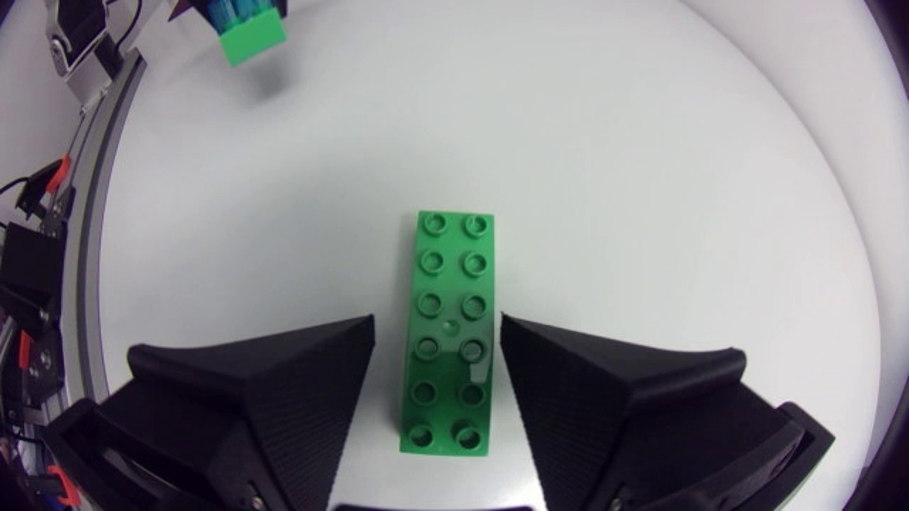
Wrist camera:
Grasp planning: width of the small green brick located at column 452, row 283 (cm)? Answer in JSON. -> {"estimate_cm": 3.1}
